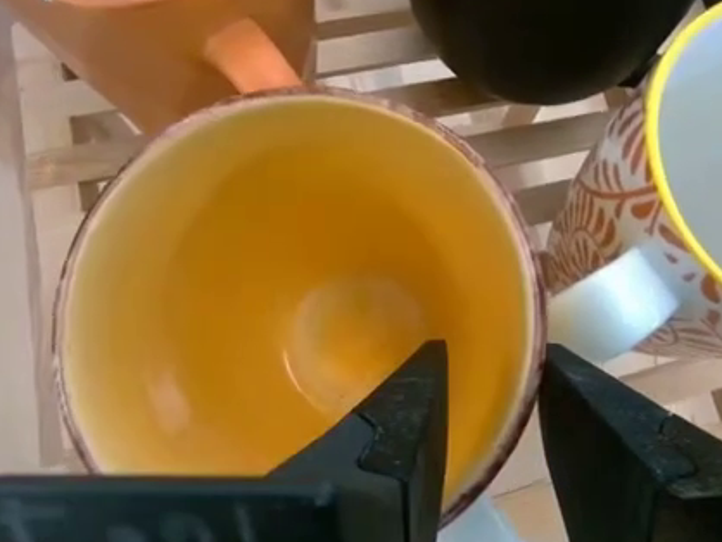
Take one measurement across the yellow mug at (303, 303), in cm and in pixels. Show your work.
Actual span ≈ 8.4 cm
Edge pixels: (74, 238), (539, 371)
Span in pixels = √((539 - 74)² + (371 - 238)²) = 484 px
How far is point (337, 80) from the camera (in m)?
0.226
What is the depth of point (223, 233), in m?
0.125
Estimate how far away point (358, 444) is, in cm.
6.6
